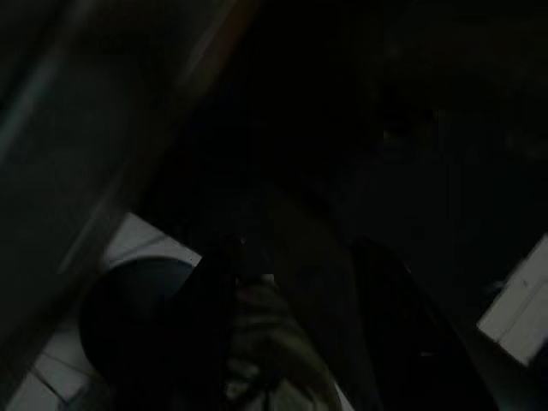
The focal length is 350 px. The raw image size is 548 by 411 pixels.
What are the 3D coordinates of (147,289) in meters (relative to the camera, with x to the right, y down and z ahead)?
(-0.274, 0.187, 0.736)

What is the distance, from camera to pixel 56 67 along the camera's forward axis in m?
0.156

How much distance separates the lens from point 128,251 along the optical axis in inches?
29.00

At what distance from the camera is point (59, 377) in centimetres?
73.5

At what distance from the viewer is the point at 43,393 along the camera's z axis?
0.732m

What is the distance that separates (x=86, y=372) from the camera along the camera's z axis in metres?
0.743

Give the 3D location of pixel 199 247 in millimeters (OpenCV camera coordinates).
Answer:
(-169, 98, 755)

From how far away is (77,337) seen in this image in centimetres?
73.6

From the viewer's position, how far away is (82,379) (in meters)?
0.744

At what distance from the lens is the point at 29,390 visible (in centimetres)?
72.7

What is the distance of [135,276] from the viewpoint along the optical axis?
73.1 cm
